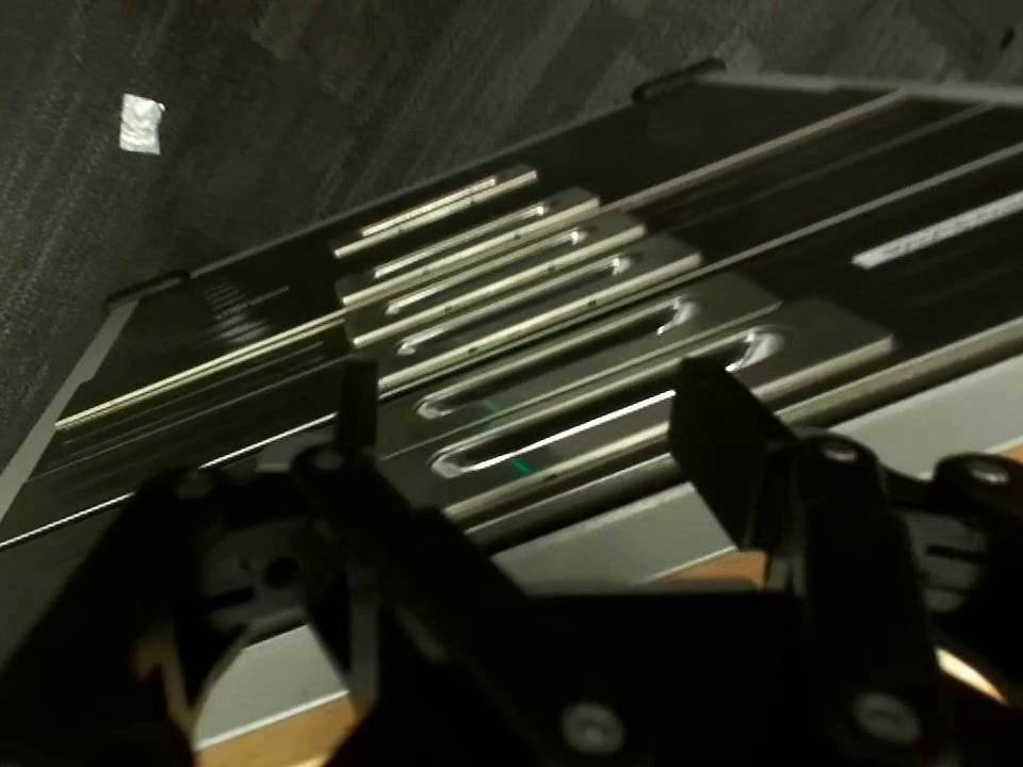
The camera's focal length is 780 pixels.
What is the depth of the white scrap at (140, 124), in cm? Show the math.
Physical span: about 7.4 cm
Edges: (138, 152), (144, 97)
Span in the image = sqrt((144 - 138)^2 + (152 - 97)^2) = 55 px
Distance from the camera = focal length * physical span / span in the image = 780 * 7.4 / 55 = 104.9 cm
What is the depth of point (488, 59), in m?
1.093
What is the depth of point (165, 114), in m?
1.077
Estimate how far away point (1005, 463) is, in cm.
11.6
